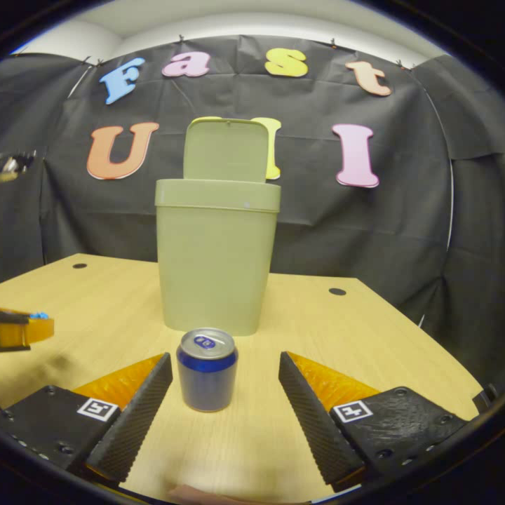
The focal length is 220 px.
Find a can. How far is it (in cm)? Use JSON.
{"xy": [207, 349], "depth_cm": 19.6}
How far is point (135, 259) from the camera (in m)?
0.851
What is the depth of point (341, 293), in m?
0.611
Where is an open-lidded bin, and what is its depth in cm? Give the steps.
Location: (219, 204)
Edges: (156, 220), (274, 230)
Size in pixels = √((274 - 156)² + (230 - 220)²) = 118 px
Actual size ≈ 18.9 cm
Distance from the camera = focal length · actual size / size in pixels = 220 · 18.9 / 118 = 35.2 cm
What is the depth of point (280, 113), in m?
0.682
